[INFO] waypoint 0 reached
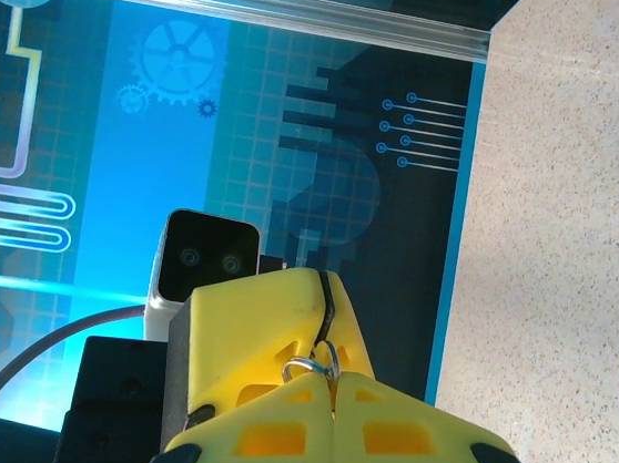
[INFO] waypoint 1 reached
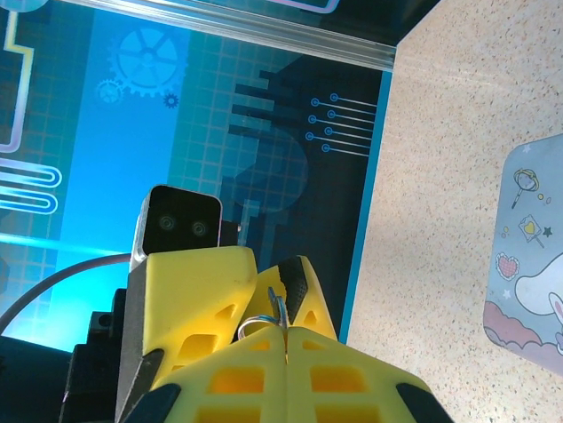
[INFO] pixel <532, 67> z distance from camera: 325 millimetres
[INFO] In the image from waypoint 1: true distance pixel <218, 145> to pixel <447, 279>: 507 millimetres
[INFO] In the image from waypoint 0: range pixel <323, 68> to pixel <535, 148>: 387 millimetres
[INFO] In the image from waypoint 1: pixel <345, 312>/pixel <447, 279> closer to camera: Pixel <447, 279>
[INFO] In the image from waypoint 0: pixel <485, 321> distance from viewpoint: 530 millimetres
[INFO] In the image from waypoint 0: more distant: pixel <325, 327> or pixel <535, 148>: Pixel <535, 148>
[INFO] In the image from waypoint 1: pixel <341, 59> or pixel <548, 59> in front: Pixel <548, 59>
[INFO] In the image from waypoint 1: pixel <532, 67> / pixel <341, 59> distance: 465 millimetres
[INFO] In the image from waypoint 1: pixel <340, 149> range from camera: 755 millimetres
